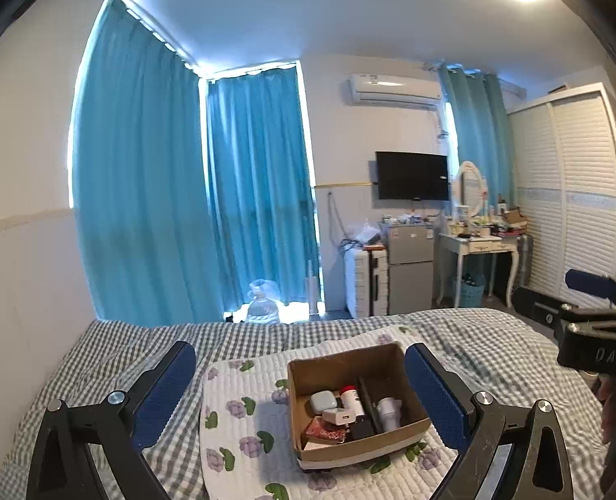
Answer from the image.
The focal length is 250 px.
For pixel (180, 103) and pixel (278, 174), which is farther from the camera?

pixel (278, 174)

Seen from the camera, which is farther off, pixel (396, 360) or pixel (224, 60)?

pixel (224, 60)

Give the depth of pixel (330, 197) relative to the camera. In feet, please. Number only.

7.3

